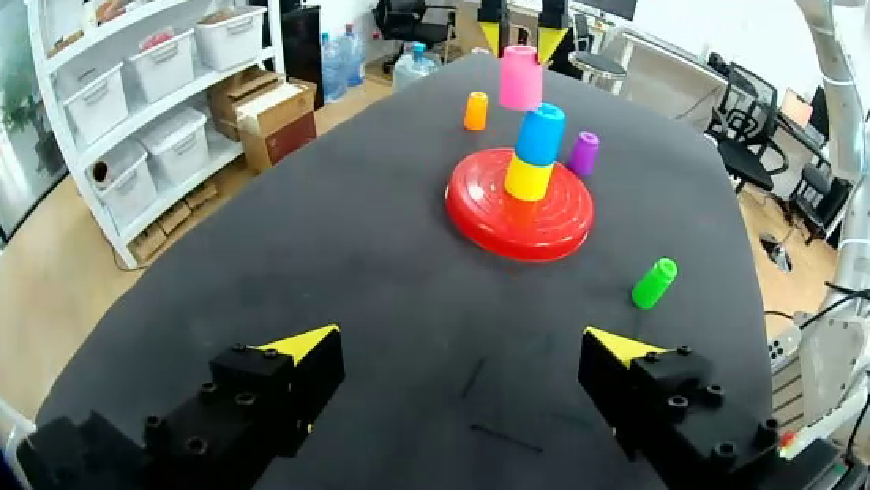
Prompt: With +z pointing forward from the camera, does the green cylinder seen at (x=648, y=291) have the lesser z coordinate compared with the purple cylinder seen at (x=588, y=143)?
Response: Yes.

Prompt: Dragging both straight at the camera, does the pink cylinder seen at (x=518, y=64) reach it before the purple cylinder seen at (x=588, y=143)?
Response: Yes.

Prompt: Should someone behind the camera, looking the same way, grab the green cylinder seen at (x=648, y=291) with their left or right hand to avoid reaching across their body?
Response: Right.

Prompt: Using top-left origin pixel coordinates, which of the green cylinder seen at (x=648, y=291) or the pink cylinder seen at (x=518, y=64) has the minimum vertical coordinate?
Response: The pink cylinder.

Prompt: If rows were numbered upward starting from the bottom edge, which of the pink cylinder seen at (x=518, y=64) or the purple cylinder seen at (x=588, y=143) would be in a lower-numbered row?
Response: The purple cylinder.

